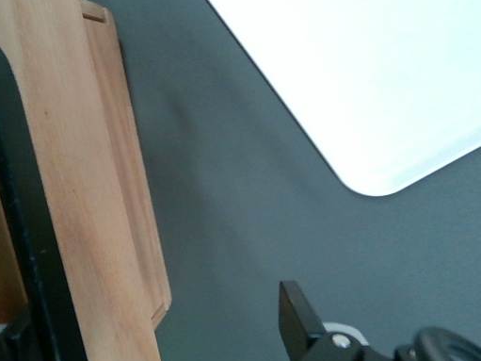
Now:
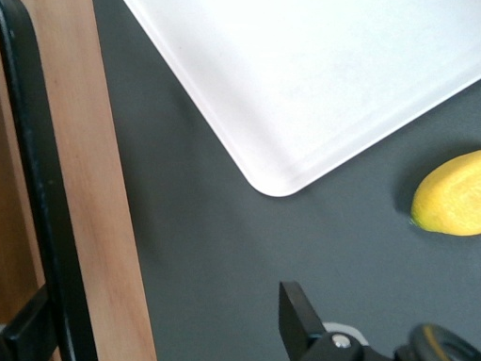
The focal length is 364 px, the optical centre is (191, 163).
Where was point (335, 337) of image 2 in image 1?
on the gripper
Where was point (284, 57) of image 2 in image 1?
[386, 38]
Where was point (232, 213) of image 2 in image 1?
[316, 213]
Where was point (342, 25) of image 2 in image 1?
[461, 0]
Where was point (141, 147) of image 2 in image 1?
[210, 142]
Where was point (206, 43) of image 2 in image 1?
[291, 25]
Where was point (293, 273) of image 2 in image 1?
[386, 277]
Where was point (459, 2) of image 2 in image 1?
out of view
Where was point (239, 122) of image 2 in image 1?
[329, 113]
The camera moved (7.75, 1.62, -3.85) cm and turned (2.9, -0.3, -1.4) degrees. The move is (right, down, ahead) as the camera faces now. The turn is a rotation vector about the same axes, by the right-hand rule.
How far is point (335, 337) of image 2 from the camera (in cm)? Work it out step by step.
Same point in image 1: it moves with the camera, so can't triangulate
Depth ~ 9.6 cm
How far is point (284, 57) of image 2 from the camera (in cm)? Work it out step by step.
Same point in image 1: (386, 38)
Lens distortion: small
With the camera's turn undone = (386, 38) rotated by (-2.9, 0.3, 1.4) degrees = (388, 63)
Disparity in x = 388 - 284 = 104 px
Pixels from centre = 388 - 191 = 197 px
Depth = (focal length * move right - pixels from centre * move ahead) / disparity = (364 * 7.75 - 197 * (-3.85)) / 104 = (2821 - (-758.45)) / 104 = 3579.45 / 104 = 34.4 cm
